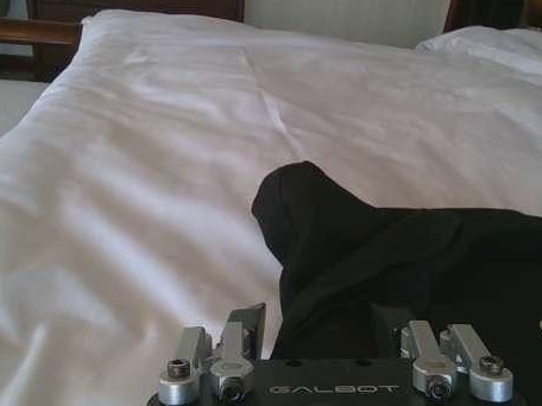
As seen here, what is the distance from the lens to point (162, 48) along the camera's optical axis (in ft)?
2.983

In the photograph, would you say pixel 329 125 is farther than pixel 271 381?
Yes

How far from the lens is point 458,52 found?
4.905 ft

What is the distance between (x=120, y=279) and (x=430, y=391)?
21.2 cm

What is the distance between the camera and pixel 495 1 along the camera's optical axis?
10.616 feet

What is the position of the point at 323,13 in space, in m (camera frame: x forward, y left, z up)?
(3.278, -0.373, 1.325)

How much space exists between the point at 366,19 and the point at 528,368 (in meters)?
3.465

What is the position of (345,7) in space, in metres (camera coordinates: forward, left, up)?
(3.283, -0.524, 1.372)

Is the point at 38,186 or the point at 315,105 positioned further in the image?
the point at 315,105

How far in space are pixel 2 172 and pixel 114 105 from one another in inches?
9.37

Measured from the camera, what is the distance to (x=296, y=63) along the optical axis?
88.1 centimetres

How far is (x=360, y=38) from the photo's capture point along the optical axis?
3.393 m

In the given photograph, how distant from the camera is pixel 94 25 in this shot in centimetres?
118.4

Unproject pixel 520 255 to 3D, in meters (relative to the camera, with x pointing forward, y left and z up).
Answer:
(0.326, -0.179, -0.038)

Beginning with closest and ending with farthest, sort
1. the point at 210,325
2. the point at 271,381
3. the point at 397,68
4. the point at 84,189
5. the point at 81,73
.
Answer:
1. the point at 271,381
2. the point at 210,325
3. the point at 84,189
4. the point at 81,73
5. the point at 397,68

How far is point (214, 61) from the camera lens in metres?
0.821

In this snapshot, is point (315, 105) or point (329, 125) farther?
point (315, 105)

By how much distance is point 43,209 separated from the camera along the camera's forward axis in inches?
13.61

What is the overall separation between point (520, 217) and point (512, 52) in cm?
117.4

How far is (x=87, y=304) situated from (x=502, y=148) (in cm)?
51.0

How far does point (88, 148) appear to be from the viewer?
44.8 centimetres

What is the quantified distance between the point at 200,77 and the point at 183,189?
380 mm

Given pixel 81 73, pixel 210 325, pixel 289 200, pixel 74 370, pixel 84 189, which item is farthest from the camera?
pixel 81 73
